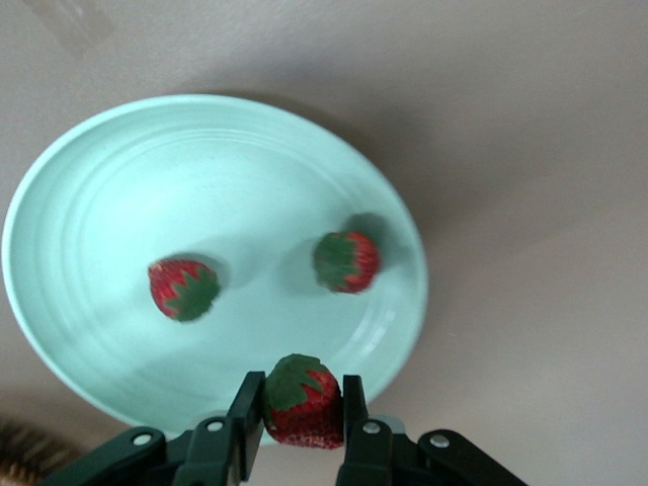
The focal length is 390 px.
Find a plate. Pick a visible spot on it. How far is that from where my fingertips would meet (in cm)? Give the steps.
Where the fingertips would meet: pixel (302, 395), depth ≈ 16.4 cm
Plate: pixel (92, 193), depth ≈ 18.4 cm
Ahead = object depth − fingertip depth = 18.4 − 16.4 = 2.0 cm
Right of the fingertips ≈ -10.0 cm
Down from the fingertips ≈ -8.8 cm
Straight-line distance = √(ahead² + right² + down²) = √(2.0² + (-10.0)² + (-8.8)²) = 13.5 cm
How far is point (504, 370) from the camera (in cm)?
25.6
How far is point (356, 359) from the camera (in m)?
0.228
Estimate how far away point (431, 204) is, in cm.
20.3
